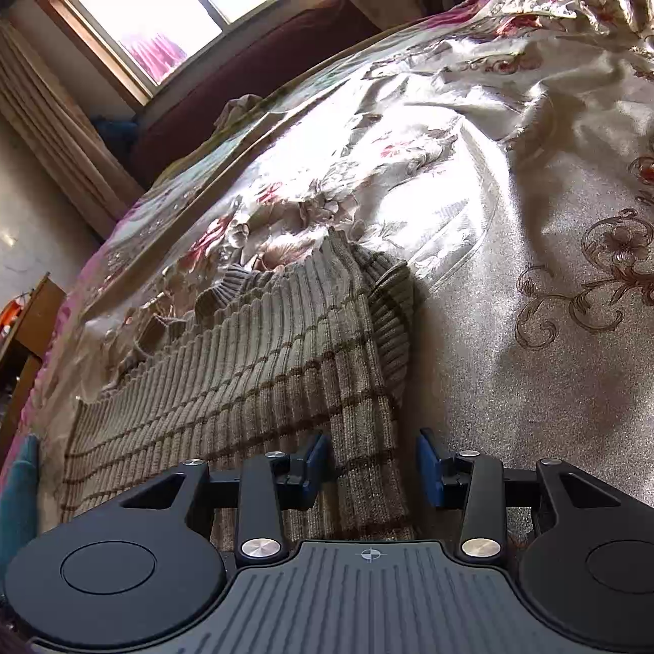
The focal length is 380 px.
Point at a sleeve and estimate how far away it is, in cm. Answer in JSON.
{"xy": [394, 312], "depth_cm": 19.2}
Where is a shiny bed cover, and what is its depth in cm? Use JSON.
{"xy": [597, 378], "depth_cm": 12.5}
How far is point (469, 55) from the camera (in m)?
0.393
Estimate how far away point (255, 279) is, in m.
0.286
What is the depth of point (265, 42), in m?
1.381
